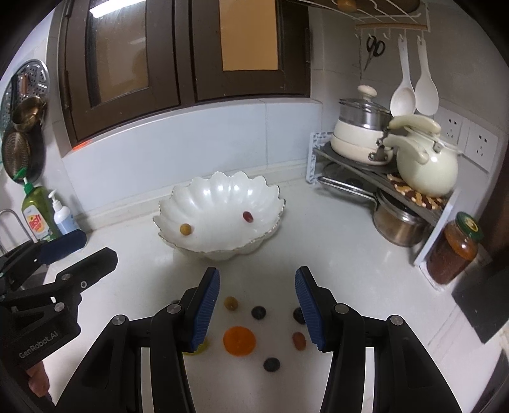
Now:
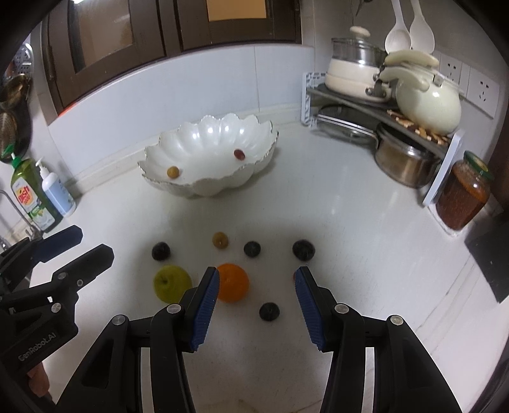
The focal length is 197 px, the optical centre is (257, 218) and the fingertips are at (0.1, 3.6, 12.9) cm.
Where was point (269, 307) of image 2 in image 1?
[271, 361]
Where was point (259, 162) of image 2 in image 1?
[267, 233]
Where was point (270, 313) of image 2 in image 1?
[272, 365]
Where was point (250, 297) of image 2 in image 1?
[256, 353]
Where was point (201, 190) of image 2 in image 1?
[214, 256]
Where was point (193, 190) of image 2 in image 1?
[207, 257]
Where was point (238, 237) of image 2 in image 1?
[246, 300]
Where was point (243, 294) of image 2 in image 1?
[250, 350]
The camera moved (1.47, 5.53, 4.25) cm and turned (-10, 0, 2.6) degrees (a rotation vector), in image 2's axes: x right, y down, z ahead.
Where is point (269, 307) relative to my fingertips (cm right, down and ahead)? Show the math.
Match in image 1: (271, 361)
Lens distortion: too large to triangulate
Estimated depth ≈ 20.2 cm
Right of the camera ≈ 1.3 cm
Down from the camera ≈ 9.9 cm
From the fingertips = (right, down, depth) − fingertips = (1.3, 9.9, 20.2) − (0.1, 3.6, 12.9) = (1.2, 6.3, 7.3) cm
Between the fingers? no
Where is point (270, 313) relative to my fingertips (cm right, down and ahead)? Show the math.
Match in image 1: (272, 365)
Lens distortion: too large to triangulate
Estimated depth ≈ 19.8 cm
Right of the camera ≈ 1.4 cm
Down from the camera ≈ 10.5 cm
From the fingertips = (right, down, depth) − fingertips = (1.4, 10.5, 19.8) − (0.1, 3.6, 12.9) = (1.3, 6.9, 6.9) cm
Between the fingers? no
